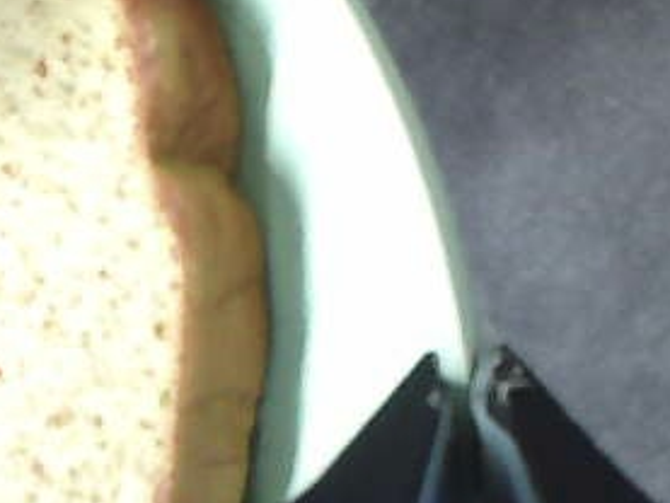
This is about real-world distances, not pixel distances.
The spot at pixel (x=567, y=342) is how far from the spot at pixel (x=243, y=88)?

14.4 centimetres.

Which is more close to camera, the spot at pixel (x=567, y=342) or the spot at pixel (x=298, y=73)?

The spot at pixel (x=298, y=73).

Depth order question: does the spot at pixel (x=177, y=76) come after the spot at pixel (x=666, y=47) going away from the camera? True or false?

False.

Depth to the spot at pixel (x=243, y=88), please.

17.0 centimetres.

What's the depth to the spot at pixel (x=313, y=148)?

16.2 centimetres.

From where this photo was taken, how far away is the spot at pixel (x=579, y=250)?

28.3 centimetres.

